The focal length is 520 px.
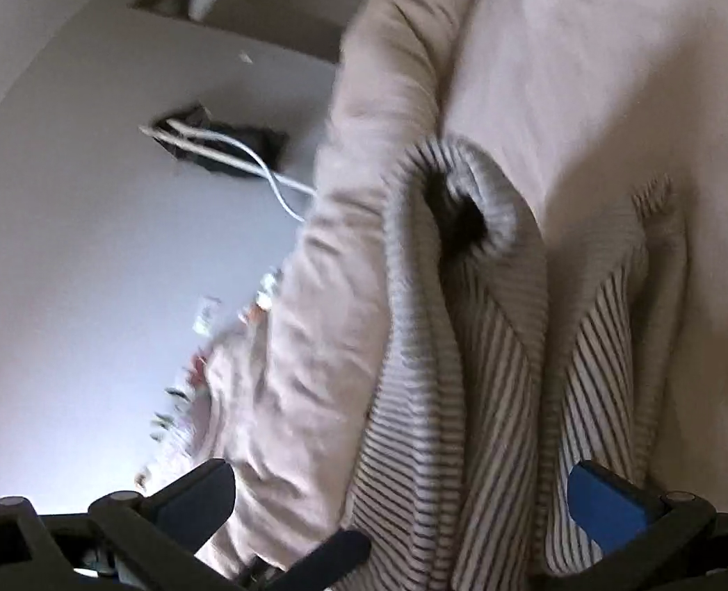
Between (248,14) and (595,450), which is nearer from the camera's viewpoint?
(595,450)

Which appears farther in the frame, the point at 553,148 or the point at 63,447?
the point at 63,447

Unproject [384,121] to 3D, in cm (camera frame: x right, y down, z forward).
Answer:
(2.4, -21.7, 62.6)

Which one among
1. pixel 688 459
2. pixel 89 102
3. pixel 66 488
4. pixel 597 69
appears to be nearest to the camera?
pixel 688 459

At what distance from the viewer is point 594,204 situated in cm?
26.0

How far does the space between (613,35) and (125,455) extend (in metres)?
2.116

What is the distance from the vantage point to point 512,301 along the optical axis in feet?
0.564

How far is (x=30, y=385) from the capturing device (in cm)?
186.7

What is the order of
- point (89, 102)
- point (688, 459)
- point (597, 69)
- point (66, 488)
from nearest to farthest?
point (688, 459) < point (597, 69) < point (66, 488) < point (89, 102)

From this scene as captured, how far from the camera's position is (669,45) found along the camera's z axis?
0.228 m

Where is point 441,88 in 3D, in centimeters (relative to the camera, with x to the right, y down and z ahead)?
(11.0, -30.7, 72.2)

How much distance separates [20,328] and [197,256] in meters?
0.872

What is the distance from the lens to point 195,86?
252.0 centimetres

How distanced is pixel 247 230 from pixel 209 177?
334mm

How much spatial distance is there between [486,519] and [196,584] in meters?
0.115

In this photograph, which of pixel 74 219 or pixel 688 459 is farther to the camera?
pixel 74 219

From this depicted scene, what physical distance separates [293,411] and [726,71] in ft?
1.474

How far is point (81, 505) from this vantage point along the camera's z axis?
1764 mm

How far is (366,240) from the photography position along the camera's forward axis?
1.817ft

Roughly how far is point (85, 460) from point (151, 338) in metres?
0.586

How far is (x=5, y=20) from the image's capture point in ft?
6.762

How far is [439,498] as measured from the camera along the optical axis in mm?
152

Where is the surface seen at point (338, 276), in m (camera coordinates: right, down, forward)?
(-0.027, -0.020, 0.540)
